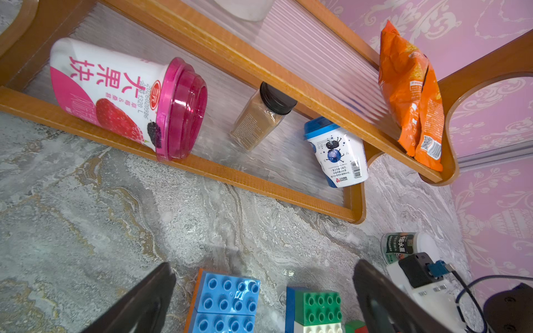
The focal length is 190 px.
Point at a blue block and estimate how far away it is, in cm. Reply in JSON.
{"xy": [228, 294], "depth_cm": 19.4}
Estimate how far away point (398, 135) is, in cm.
23.0
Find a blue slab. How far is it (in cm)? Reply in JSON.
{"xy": [200, 320], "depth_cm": 17.5}
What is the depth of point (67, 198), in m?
0.185
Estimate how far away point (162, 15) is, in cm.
11.6
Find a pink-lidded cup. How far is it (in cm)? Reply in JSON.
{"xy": [137, 97], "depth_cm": 16.0}
